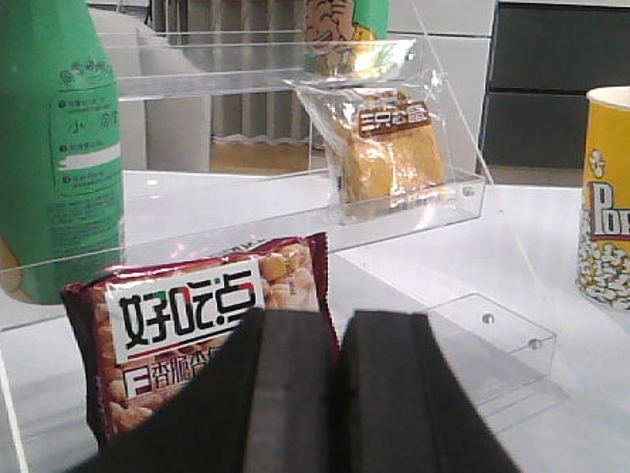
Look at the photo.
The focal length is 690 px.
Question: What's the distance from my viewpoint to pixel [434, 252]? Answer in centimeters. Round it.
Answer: around 71 cm

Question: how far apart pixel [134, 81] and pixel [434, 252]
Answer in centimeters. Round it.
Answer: around 39 cm

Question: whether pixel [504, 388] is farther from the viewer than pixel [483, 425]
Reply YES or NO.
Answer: YES

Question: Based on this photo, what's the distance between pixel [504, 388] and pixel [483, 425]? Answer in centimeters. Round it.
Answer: around 43 cm

